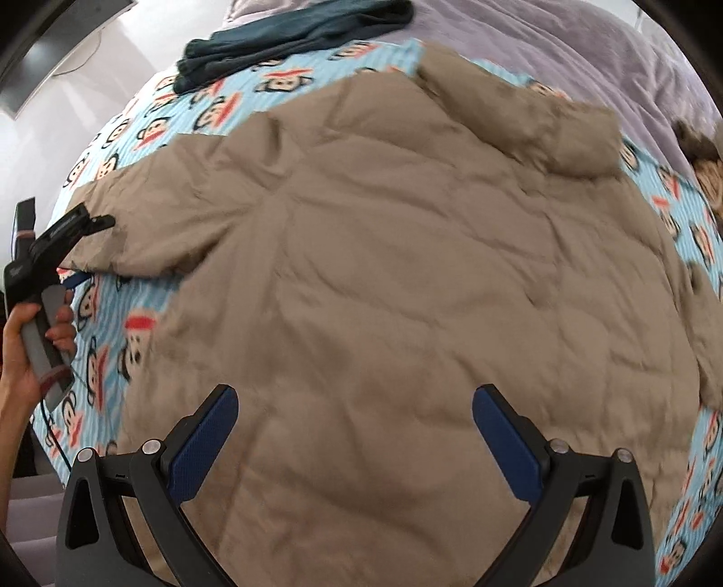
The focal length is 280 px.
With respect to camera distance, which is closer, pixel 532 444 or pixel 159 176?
pixel 532 444

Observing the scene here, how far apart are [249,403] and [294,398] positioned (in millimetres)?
30

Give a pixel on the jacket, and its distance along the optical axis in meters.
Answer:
[407, 294], 0.157 meters

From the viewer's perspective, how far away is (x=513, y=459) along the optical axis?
0.233 ft

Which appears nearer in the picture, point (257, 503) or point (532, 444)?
point (532, 444)

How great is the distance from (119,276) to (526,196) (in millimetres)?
404

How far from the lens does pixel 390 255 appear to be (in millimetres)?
162

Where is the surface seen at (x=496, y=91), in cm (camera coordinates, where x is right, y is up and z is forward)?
(12.9, 19.7, 17.9)

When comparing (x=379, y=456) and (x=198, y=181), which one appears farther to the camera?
(x=198, y=181)

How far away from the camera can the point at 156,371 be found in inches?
6.25

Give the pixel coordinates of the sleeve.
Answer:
(149, 217)

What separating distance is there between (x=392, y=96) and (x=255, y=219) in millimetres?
157

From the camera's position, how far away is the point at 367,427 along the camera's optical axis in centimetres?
14.0

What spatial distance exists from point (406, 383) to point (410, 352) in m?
0.017

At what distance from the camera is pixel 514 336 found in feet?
0.485

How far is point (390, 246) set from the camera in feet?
0.537

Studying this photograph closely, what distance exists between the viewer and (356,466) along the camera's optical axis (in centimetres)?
13.5

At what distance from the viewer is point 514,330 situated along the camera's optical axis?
148 mm

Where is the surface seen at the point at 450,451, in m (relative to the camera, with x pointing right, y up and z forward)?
(0.051, -0.081, 0.133)
